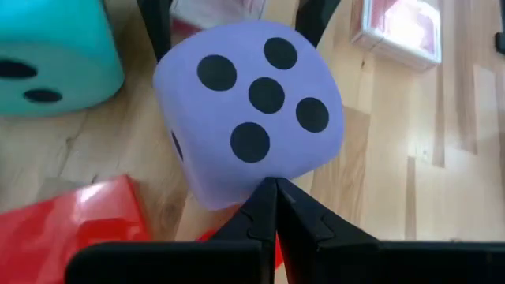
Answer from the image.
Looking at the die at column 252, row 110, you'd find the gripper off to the right in this shot.
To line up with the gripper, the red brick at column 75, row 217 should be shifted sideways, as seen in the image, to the right.
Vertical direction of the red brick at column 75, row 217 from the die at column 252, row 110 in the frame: down
